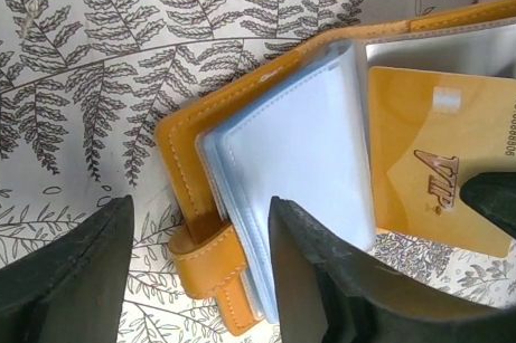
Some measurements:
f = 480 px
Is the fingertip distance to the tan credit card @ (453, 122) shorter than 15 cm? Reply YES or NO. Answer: YES
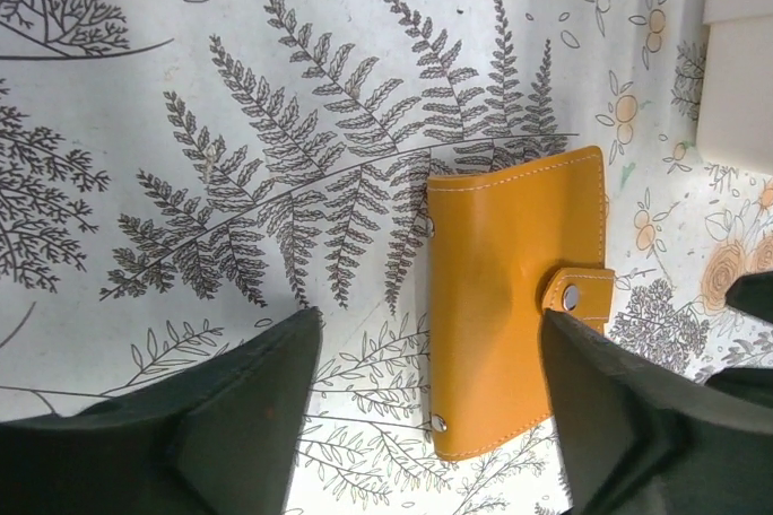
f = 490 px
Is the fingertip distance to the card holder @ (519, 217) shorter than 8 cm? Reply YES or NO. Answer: YES
